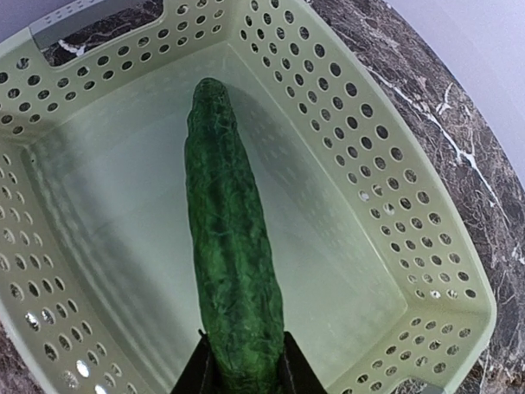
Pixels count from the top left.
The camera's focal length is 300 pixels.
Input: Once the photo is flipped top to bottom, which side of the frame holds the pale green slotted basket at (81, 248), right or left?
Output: Left.
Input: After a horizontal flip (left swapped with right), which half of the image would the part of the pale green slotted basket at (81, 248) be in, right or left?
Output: Right.
